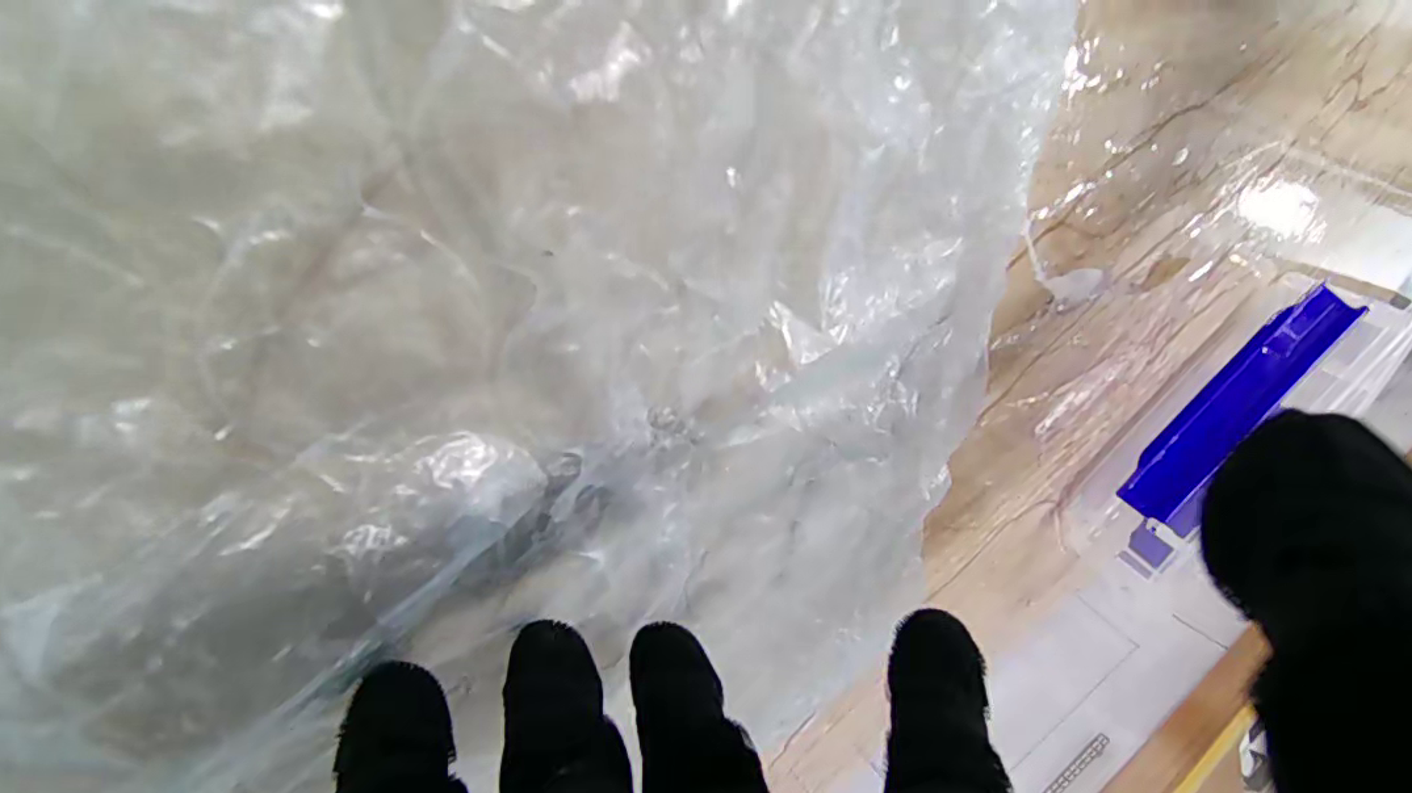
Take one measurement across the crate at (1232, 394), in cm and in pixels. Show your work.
Physical size: about 16.2 cm
Opposite edges: (1134, 509), (1335, 296)
Apparent size = sqrt((1335 - 1134)^2 + (509 - 296)^2) = 293 px
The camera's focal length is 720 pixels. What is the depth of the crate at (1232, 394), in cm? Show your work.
Depth = focal length * physical size / apparent size = 720 * 16.2 / 293 = 39.8 cm
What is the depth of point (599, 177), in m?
0.10
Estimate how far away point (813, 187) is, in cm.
12.9
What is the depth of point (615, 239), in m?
0.11
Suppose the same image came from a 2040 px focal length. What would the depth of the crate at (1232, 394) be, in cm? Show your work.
Depth = focal length * physical size / apparent size = 2040 * 16.2 / 293 = 112.8 cm
